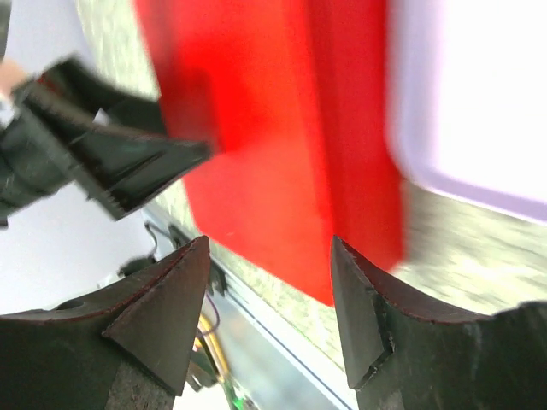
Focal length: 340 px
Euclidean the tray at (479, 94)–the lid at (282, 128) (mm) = 103
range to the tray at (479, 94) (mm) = 168
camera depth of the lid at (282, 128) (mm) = 195
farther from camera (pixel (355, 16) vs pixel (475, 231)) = pixel (475, 231)
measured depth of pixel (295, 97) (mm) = 177
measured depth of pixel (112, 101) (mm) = 305
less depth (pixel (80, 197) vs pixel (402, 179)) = pixel (402, 179)
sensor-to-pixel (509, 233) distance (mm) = 189
